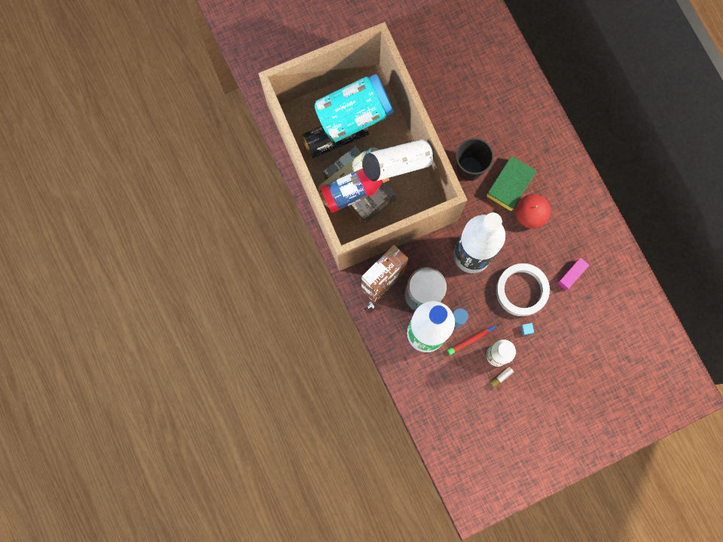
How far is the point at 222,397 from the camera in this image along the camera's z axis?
8.738 ft

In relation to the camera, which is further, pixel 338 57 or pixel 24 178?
pixel 24 178

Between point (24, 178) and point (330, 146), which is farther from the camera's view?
point (24, 178)

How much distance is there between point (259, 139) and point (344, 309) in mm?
566

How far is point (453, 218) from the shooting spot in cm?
186.3

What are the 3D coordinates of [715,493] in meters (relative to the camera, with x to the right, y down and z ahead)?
(0.982, 0.617, 2.619)

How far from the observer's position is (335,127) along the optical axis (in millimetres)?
1800

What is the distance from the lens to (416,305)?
5.896 feet

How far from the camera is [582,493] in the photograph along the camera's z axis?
2.619 meters

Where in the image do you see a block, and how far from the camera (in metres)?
(573, 274), 1.860 metres

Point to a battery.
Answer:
(501,377)

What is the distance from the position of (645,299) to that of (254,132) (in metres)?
1.356

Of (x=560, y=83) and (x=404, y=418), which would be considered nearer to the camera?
(x=404, y=418)

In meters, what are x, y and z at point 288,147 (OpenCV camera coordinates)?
(-0.144, -0.242, 1.858)

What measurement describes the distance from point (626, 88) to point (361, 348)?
1.067 metres

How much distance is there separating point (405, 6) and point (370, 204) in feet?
1.477

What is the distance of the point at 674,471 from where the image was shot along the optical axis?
8.626 ft

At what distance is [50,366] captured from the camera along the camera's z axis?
267.8 centimetres

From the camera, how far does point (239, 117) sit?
110.39 inches
